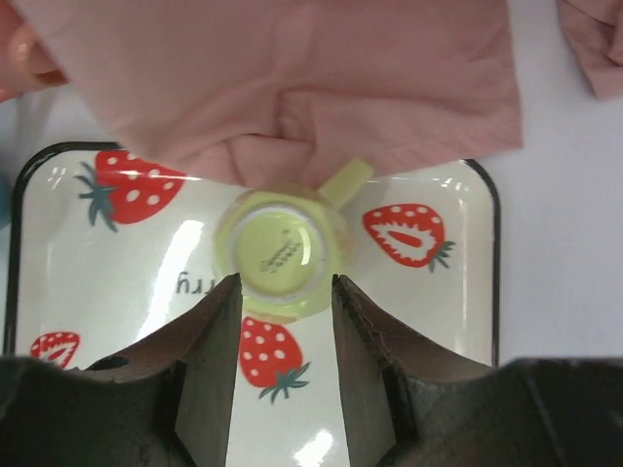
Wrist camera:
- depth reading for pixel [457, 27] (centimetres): 31.3
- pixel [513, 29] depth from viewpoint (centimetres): 31.9
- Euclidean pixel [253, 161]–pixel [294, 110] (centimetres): 5.0
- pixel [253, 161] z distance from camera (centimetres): 28.6
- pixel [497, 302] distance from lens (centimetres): 29.9
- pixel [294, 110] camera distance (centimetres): 30.2
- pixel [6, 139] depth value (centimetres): 31.9
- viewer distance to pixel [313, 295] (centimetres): 20.0
